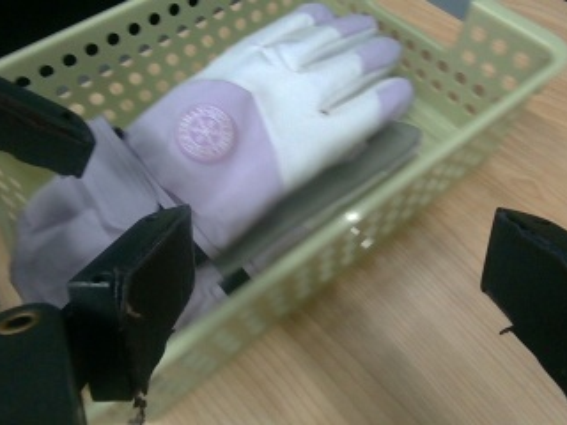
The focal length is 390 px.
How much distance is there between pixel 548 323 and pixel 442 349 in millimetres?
138

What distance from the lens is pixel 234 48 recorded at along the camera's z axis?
230mm

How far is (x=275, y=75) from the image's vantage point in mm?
210

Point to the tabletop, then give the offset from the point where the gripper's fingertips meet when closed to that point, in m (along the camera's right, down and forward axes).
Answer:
(459, 355), offset (0.078, 0.068, 0.085)

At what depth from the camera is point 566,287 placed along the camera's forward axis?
0.069 meters

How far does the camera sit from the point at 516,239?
83 mm

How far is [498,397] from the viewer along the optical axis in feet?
0.607

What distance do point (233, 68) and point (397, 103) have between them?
0.093 metres

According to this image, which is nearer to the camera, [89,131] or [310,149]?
[89,131]

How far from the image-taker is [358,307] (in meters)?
0.215

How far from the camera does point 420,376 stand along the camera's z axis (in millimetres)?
194

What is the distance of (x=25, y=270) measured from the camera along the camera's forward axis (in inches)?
6.85

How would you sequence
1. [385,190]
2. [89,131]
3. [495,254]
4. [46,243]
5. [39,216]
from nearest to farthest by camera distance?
[495,254], [89,131], [385,190], [46,243], [39,216]

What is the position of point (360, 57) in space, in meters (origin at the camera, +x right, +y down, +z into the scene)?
(0.045, -0.090, 0.221)

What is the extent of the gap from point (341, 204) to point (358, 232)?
0.148ft

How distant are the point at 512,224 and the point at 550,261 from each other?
0.013 meters

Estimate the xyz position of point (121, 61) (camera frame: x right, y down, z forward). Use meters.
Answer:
(-0.112, -0.105, 0.271)

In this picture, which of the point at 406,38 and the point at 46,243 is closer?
the point at 46,243
